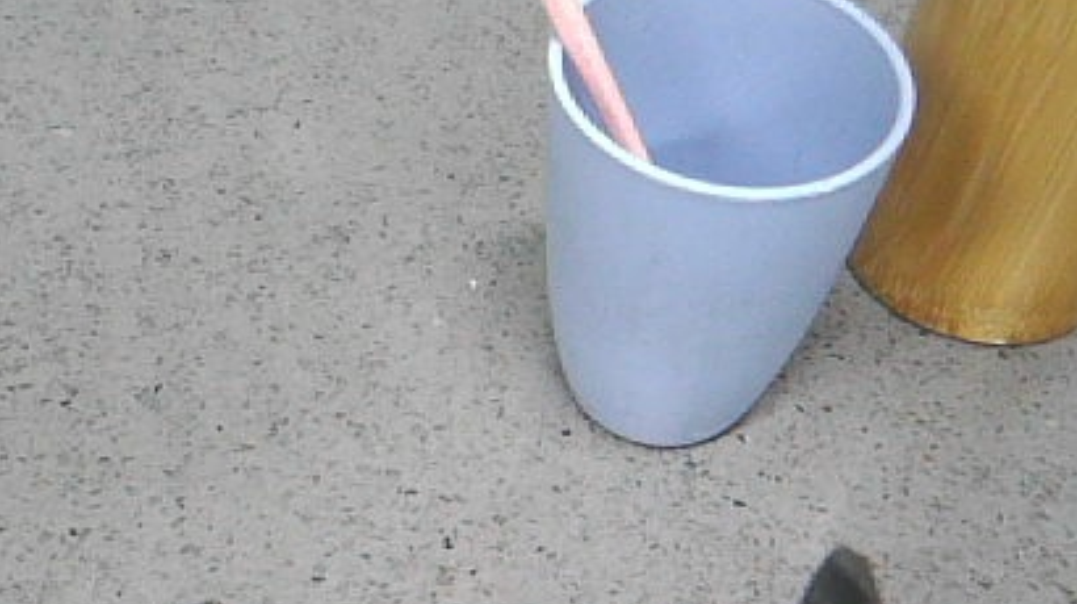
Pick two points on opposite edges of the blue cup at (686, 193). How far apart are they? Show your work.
Real size ≈ 7.3 cm
Edges: (550, 127), (843, 269)
Size in pixels = √((843 − 550)² + (269 − 127)²) = 326 px
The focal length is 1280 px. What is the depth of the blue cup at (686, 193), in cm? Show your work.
Distance from the camera = focal length × real size / size in pixels = 1280 × 7.3 / 326 = 28.7 cm
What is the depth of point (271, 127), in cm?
41.1
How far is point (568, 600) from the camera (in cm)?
31.6
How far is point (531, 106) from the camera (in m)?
0.427
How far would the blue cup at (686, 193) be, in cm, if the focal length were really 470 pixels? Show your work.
Distance from the camera = focal length × real size / size in pixels = 470 × 7.3 / 326 = 10.5 cm
